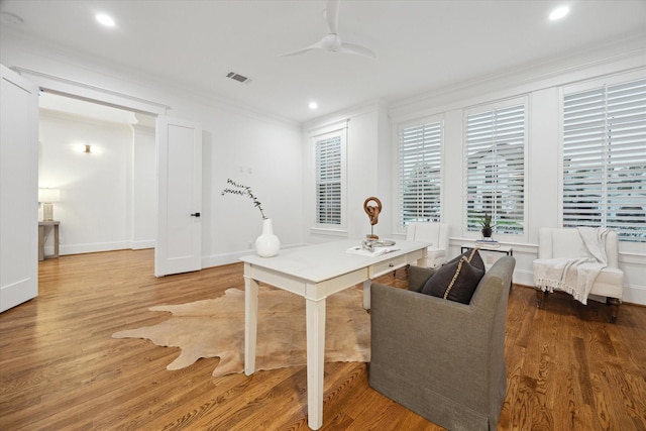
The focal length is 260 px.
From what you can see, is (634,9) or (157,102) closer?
(634,9)

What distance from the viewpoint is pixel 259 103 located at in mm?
4938

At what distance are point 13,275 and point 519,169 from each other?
239 inches

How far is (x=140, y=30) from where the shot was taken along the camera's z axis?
9.52 ft

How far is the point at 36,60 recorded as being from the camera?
10.1 feet

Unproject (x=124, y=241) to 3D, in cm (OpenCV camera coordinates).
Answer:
(-474, 63, 629)

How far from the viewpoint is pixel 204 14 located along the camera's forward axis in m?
2.65

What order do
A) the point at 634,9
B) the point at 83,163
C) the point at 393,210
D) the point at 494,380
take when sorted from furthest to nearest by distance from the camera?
the point at 83,163 > the point at 393,210 > the point at 634,9 > the point at 494,380

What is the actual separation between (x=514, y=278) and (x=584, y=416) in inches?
105

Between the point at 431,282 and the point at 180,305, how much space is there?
8.65 ft

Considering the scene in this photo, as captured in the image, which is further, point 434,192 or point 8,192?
point 434,192

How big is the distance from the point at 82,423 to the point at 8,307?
2.34m

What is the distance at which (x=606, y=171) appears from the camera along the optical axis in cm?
304

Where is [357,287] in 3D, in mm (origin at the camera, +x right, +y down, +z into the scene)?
(472, 972, 3566)

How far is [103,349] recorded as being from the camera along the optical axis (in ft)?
6.53

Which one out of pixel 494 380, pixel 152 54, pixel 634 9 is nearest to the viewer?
pixel 494 380

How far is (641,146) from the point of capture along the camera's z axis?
2.88 metres

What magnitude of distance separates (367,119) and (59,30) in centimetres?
420

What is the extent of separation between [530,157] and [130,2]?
4.86 meters

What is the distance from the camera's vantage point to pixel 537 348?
2.03 metres

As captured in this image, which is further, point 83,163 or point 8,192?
point 83,163

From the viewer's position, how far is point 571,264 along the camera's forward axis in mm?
2707

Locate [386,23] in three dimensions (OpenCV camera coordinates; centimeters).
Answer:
(66, -201, 276)
